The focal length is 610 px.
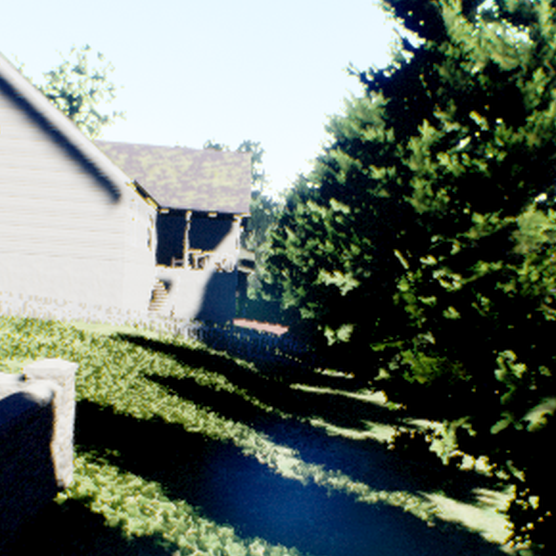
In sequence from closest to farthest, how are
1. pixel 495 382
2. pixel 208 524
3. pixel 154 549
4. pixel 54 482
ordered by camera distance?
pixel 154 549 → pixel 54 482 → pixel 208 524 → pixel 495 382

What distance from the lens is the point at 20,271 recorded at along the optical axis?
88.3 feet

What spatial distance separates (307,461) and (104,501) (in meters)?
5.36

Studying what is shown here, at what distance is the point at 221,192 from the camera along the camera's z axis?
38862 mm

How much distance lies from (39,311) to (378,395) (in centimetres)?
1422

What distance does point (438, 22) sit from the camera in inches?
629

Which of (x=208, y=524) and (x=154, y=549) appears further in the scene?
(x=208, y=524)

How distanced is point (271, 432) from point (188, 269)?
24883 mm

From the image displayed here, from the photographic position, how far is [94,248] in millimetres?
27155

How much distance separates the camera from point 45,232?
2702 centimetres

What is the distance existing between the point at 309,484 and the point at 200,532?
3689mm

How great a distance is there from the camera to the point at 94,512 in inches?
252

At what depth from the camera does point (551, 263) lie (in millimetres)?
11501

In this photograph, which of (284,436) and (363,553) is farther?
(284,436)

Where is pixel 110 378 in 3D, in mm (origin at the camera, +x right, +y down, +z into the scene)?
(-4029, 2458, 14418)

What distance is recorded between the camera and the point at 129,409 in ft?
39.9

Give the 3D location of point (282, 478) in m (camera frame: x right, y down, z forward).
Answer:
(0.08, 3.47, 10.12)

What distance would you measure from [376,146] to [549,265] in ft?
20.0

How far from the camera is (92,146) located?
87.6 ft

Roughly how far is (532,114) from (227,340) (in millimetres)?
16172

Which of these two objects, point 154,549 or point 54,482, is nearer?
point 154,549

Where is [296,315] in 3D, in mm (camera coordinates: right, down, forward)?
(788, 1832, 27697)

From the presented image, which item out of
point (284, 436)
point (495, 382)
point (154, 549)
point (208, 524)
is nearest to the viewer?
point (154, 549)
